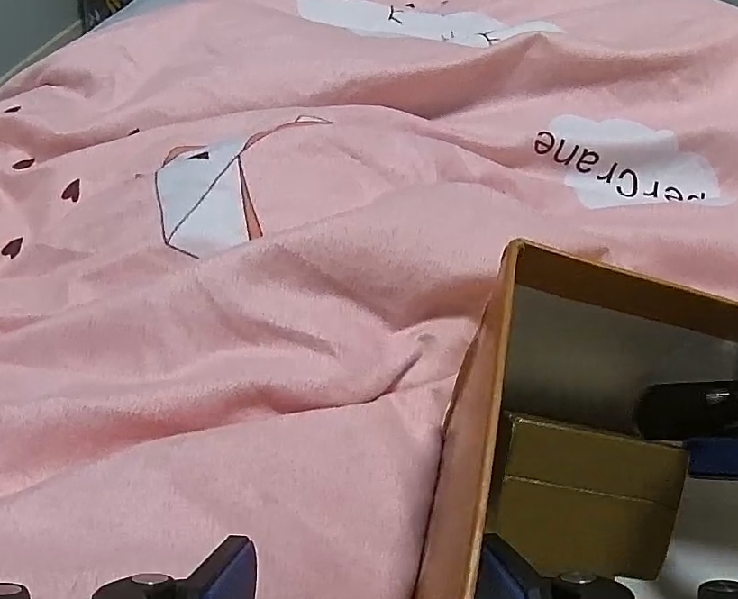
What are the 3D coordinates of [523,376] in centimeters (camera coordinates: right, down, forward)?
(5.2, 2.5, 22.1)

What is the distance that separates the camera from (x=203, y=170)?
30.6 cm

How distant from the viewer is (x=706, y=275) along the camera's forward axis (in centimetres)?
34.6

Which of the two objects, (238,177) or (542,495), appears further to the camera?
(238,177)

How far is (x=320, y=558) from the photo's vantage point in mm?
186

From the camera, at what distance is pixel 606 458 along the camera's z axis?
197 mm

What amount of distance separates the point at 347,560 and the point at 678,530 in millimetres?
149

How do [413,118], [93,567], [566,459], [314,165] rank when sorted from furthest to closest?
[413,118]
[314,165]
[566,459]
[93,567]

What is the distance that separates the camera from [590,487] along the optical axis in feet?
0.648

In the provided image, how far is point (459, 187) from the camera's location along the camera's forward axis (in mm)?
320

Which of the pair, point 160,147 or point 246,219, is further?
point 160,147

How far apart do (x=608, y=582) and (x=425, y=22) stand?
506mm

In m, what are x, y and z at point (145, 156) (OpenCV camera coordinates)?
(-0.118, -0.079, 0.339)

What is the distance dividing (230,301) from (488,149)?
22.4 centimetres

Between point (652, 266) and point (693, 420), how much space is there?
0.603 feet

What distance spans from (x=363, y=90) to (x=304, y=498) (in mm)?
274

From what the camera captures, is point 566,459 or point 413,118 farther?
point 413,118

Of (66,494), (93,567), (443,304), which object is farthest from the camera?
(443,304)

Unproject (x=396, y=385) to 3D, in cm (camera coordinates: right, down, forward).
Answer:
(1.0, 3.3, 25.6)

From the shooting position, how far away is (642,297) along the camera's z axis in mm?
188

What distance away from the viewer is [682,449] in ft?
0.646

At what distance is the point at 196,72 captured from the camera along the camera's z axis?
0.393 m

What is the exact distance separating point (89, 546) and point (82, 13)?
1.999m
